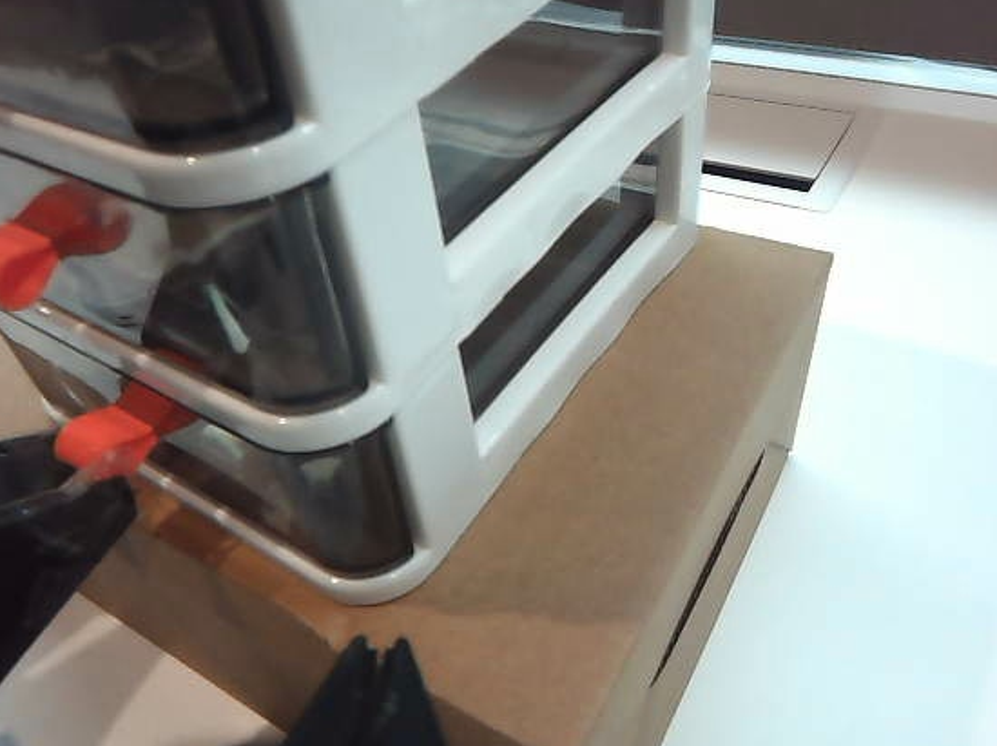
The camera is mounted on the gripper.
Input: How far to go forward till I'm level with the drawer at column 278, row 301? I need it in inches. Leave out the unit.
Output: 1.9
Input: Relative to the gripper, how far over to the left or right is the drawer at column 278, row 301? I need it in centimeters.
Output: 2.0 left
